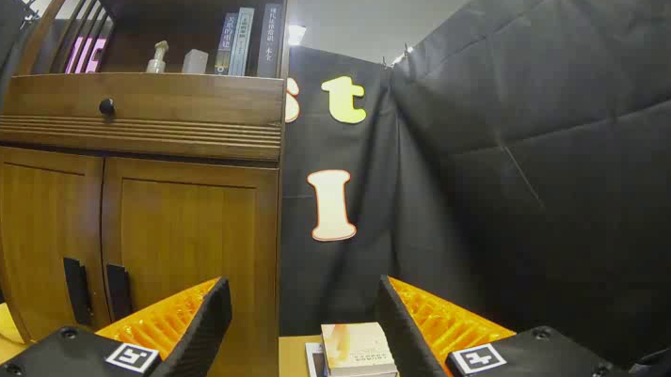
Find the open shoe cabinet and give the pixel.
I can't spot any open shoe cabinet.
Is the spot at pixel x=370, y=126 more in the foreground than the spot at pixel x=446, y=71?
No.
